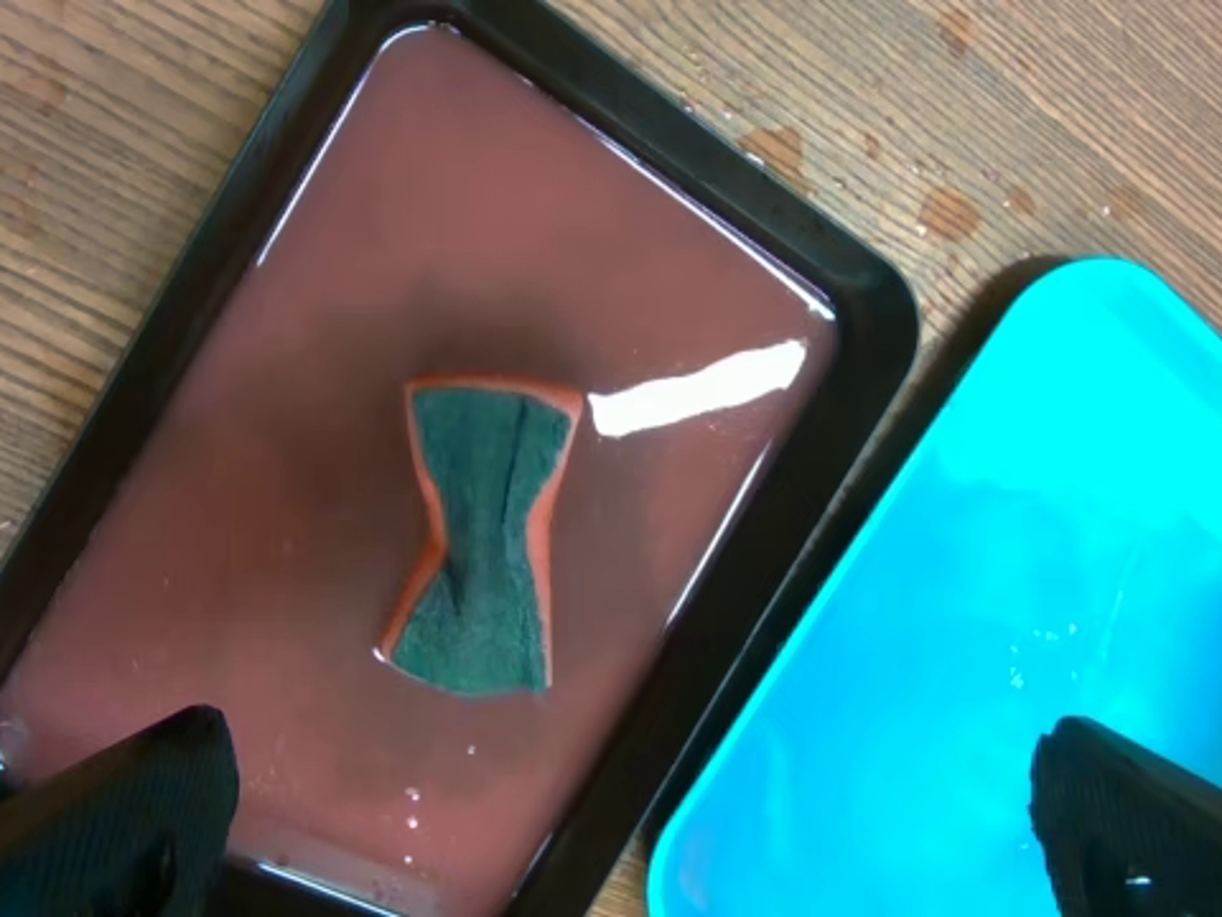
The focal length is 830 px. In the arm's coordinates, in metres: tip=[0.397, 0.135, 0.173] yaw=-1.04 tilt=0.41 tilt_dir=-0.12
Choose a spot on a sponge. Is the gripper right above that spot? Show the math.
Sponge: pixel (490, 424)
Spot straight below the gripper: (502, 509)
Error right in the image ≈ -0.004 m
Error up in the image ≈ 0.025 m
Image right, in the arm's axes = (cos(yaw), sin(yaw)) = (cos(-1.04), sin(-1.04)) = (0.506, -0.862)
Image up, in the arm's axes = (-sin(yaw), cos(yaw)) = (0.862, 0.506)
Move = error right * image right + error up * image up = -0.004 * (0.506, -0.862) + 0.025 * (0.862, 0.506) = (0.020, 0.016) m
New position = tip + move = (0.397, 0.135) + (0.020, 0.016) = (0.417, 0.151) m
Distance to move = sqrt(0.020^2 + 0.016^2) = 0.026 m
Lined up (within 0.02 m)? 0.026 >= 0.02, so no
